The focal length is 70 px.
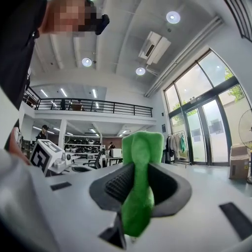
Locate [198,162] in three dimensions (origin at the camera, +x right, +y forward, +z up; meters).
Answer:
(2.818, 1.908, -1.513)

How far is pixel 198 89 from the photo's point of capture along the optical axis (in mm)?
2011

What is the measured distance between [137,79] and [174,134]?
16.073ft

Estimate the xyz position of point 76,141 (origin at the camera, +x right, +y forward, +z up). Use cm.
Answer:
(-265.6, 370.2, -78.6)

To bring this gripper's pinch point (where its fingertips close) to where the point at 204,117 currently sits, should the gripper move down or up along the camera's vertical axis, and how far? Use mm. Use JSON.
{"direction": "up", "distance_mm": 360}

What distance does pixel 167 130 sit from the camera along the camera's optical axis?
354.7 centimetres

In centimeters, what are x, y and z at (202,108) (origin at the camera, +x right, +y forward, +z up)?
(294.7, 190.9, 68.1)

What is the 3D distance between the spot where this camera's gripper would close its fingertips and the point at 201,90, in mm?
3792

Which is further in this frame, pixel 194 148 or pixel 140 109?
pixel 140 109

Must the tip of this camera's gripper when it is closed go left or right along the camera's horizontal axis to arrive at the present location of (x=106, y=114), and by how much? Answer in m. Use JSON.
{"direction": "left", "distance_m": 1.110}

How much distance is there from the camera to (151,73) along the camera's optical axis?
14.905ft

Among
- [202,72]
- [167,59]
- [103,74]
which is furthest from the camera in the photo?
[103,74]

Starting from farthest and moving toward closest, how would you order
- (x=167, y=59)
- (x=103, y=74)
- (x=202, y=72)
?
(x=103, y=74) → (x=167, y=59) → (x=202, y=72)

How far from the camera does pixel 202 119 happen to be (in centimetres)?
190.5

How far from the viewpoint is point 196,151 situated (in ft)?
6.90

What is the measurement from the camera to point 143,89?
17.997 feet

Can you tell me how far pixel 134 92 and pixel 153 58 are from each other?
269.5cm

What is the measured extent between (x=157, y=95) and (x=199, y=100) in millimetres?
2960

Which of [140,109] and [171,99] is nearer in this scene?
[171,99]

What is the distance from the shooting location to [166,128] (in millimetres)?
3623

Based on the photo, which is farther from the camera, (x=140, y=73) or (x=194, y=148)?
(x=140, y=73)

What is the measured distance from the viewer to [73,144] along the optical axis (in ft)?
11.18

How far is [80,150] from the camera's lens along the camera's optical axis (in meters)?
3.58

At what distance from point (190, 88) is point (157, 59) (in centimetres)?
235.9

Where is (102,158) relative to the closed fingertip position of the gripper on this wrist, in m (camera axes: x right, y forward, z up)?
(-1.395, 3.893, -1.766)

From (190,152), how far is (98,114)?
487.1 centimetres

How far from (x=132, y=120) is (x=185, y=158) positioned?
11.470 ft
